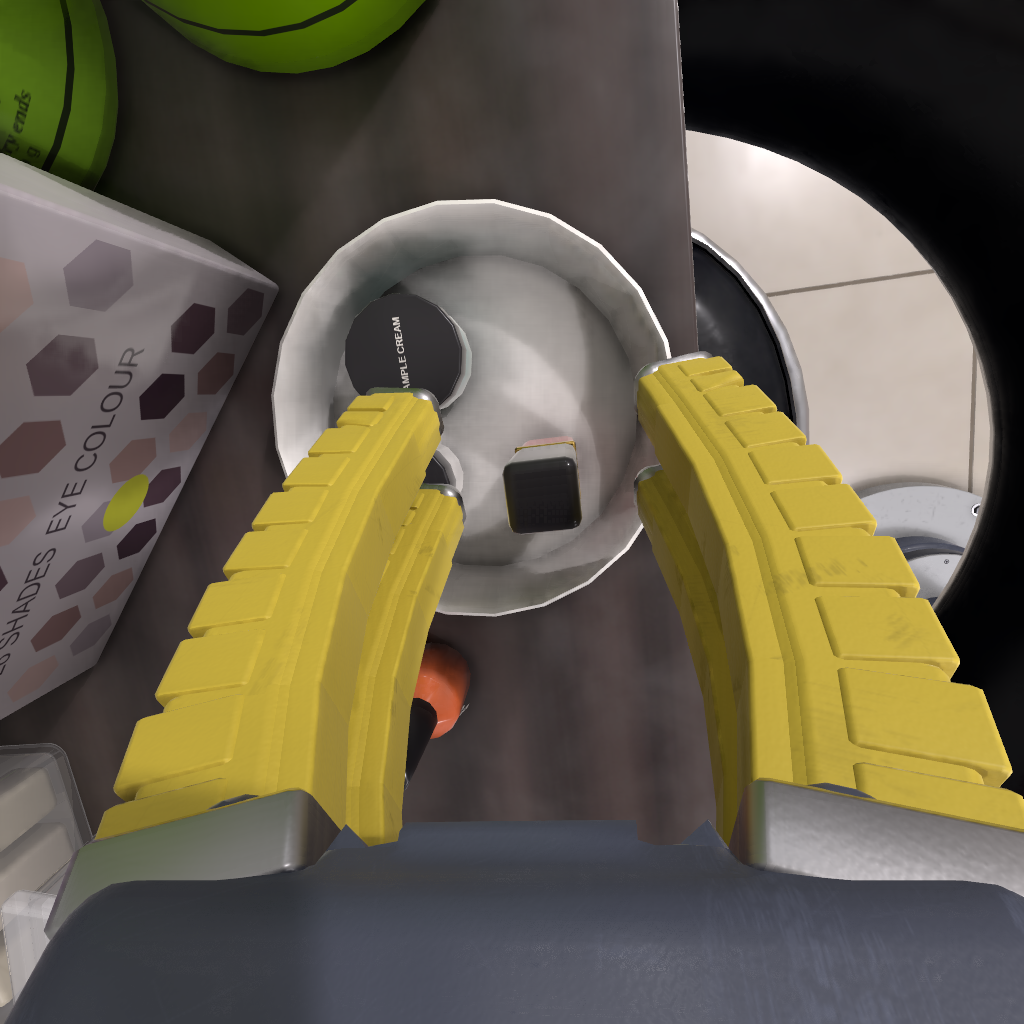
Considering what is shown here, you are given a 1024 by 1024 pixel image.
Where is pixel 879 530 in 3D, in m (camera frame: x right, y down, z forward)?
(0.739, 0.037, 1.123)

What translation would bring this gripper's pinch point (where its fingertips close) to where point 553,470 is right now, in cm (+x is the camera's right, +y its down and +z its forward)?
(0.3, 0.3, -0.1)

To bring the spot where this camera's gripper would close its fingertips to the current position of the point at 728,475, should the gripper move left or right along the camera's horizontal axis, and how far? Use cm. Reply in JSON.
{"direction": "right", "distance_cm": 2.9}

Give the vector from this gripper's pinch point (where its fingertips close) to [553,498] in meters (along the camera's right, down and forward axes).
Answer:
(0.003, 0.010, 0.000)

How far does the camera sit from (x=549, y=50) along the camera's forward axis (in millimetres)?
194

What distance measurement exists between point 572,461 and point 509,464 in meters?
0.02

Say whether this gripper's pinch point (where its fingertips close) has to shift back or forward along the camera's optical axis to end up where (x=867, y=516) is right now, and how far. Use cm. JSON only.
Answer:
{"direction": "back", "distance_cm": 6.4}

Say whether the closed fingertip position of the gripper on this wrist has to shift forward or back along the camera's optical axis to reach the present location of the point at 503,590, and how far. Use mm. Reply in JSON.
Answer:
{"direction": "forward", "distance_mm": 66}

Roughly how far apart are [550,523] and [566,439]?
0.190 ft

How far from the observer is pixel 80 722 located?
0.902 ft

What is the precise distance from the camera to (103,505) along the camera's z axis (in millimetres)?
200

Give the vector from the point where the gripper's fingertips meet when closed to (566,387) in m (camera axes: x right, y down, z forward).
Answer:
(0.013, -0.033, 0.066)

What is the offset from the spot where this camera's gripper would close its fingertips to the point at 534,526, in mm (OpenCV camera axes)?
(-2, 18, 3)

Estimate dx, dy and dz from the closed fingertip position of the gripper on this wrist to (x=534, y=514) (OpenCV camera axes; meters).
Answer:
(-0.002, 0.015, 0.002)

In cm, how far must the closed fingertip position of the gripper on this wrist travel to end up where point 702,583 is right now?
5.2

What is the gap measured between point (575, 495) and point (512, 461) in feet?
0.06

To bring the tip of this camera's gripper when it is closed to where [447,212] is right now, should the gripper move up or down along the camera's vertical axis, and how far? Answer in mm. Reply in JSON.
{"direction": "up", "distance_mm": 81}

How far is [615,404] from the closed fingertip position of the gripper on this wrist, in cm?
7.7

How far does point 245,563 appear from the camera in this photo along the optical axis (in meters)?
0.09

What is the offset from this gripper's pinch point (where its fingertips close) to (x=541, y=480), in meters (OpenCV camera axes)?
(0.000, 0.006, 0.000)
